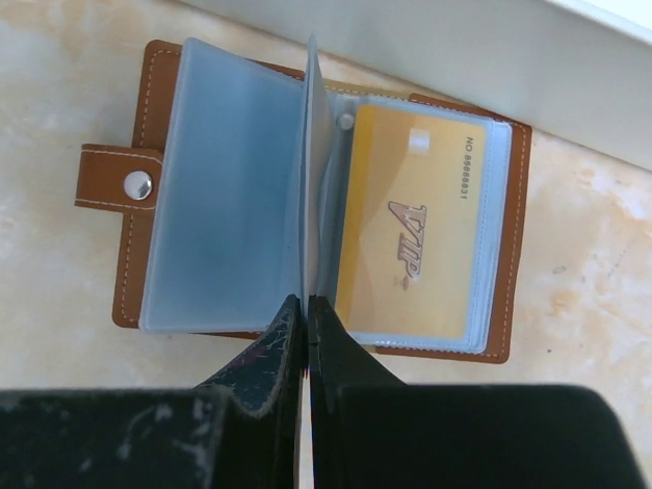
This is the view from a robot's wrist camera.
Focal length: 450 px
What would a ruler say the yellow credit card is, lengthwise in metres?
The longest visible dimension of the yellow credit card is 0.080m.

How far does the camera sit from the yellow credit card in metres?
From the viewpoint of this photo, the yellow credit card is 0.163m away.

